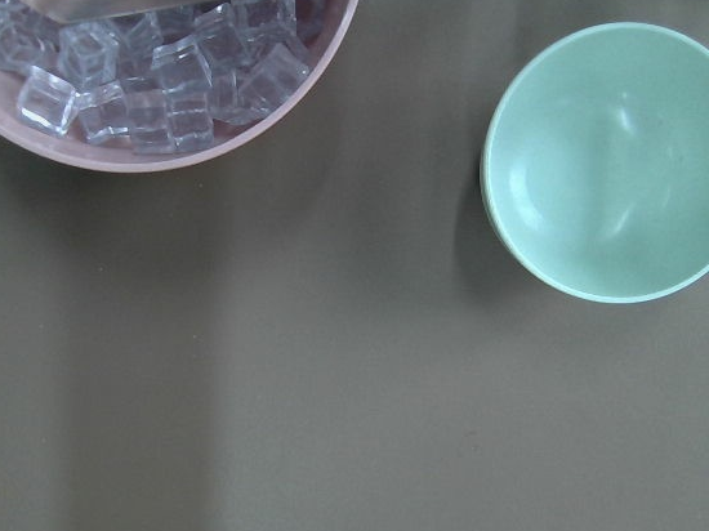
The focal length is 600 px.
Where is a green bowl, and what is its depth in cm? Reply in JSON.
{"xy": [600, 164], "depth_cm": 34.2}
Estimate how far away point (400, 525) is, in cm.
36.2
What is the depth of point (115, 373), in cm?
35.4
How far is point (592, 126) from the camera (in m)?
0.340
